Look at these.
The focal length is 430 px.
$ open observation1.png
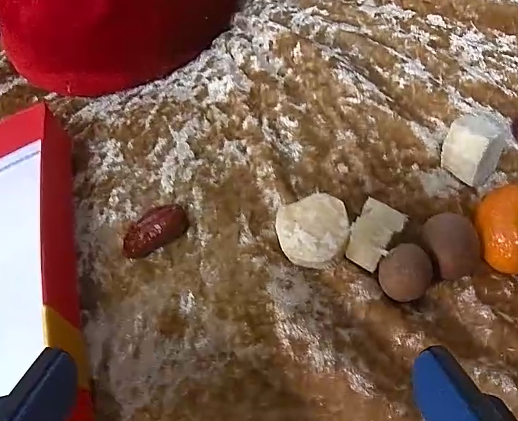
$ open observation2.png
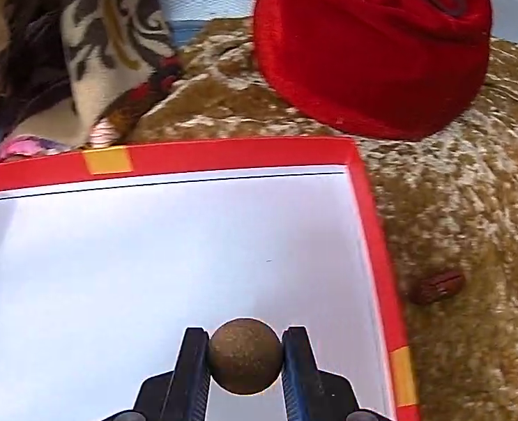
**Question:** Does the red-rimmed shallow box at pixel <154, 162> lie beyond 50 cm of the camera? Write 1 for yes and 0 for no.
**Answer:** 0

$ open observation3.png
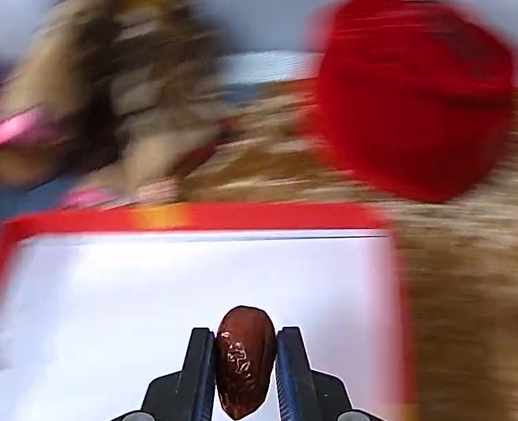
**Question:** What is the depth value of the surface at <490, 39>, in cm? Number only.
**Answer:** 24.8

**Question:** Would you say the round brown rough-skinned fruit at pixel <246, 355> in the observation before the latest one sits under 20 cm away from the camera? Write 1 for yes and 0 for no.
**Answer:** 1

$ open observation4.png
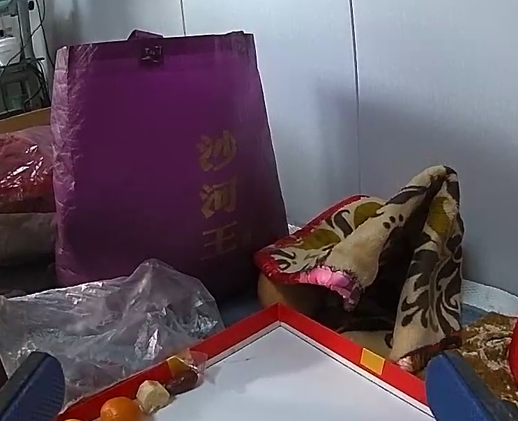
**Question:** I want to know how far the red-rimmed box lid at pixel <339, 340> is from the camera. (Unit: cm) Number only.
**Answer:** 36.8

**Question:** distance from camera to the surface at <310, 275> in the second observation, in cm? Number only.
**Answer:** 20.1

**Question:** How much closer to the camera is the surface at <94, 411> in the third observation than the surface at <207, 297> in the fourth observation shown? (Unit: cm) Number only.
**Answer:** 19.6

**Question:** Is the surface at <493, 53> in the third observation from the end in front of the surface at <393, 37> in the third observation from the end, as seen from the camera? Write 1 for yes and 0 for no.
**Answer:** 0

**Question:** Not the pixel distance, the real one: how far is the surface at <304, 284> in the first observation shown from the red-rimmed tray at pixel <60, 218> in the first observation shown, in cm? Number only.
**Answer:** 10.5

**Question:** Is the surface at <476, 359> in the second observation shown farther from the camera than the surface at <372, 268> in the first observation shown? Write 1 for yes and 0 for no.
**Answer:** 1

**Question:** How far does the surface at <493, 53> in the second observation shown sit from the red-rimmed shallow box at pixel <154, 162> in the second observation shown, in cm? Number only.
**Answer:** 29.8

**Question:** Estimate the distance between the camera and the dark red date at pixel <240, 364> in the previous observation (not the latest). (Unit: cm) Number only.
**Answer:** 11.3

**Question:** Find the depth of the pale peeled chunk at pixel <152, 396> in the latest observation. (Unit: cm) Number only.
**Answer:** 32.5

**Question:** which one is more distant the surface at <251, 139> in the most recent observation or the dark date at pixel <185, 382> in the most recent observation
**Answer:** surface at <251, 139> in the most recent observation

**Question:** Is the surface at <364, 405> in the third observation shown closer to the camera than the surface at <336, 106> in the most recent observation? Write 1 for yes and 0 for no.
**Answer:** 1

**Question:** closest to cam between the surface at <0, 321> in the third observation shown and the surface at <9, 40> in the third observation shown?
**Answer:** surface at <0, 321> in the third observation shown

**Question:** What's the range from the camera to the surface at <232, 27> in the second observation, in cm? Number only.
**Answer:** 31.9

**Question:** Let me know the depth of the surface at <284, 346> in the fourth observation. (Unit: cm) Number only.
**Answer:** 39.3

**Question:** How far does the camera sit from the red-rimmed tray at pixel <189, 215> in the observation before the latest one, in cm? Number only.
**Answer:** 25.5

